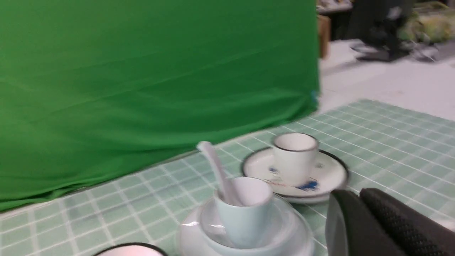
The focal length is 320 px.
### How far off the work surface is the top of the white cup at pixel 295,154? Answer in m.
0.084 m.

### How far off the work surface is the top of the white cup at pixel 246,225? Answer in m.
0.093 m.

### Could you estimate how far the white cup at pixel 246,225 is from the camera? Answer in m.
0.385 m.

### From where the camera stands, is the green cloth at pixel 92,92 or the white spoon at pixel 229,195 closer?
The white spoon.

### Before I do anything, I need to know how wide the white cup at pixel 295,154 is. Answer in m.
0.067 m.

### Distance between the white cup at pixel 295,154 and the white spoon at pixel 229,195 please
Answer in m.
0.152 m.

